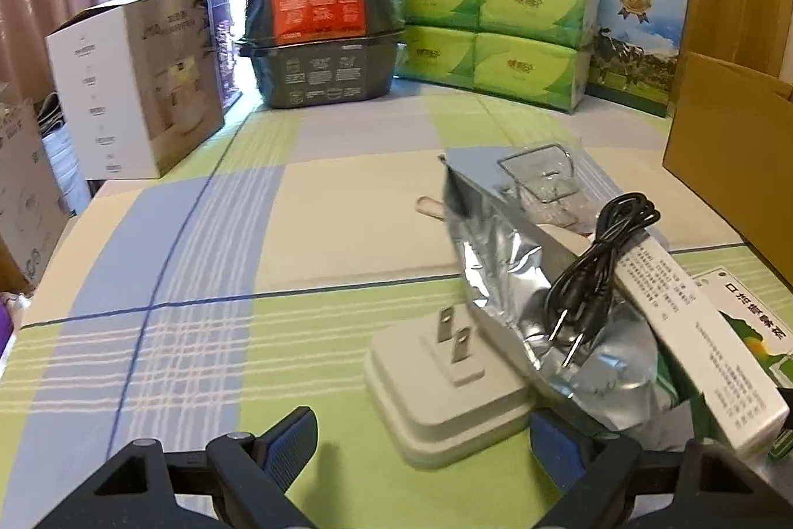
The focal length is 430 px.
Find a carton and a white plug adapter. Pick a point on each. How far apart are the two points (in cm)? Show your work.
Carton: pixel (786, 168), depth ≈ 23.3 cm
White plug adapter: pixel (448, 396), depth ≈ 16.2 cm
Offset across the image ≈ 30.4 cm
Depth offset = 23.3 - 16.2 = 7.1 cm
Straight-line distance = sqrt(offset across the image^2 + depth offset^2) = sqrt(30.4^2 + 7.1^2) = 31.2 cm
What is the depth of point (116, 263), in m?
0.262
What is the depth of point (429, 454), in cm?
16.1
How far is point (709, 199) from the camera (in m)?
0.332
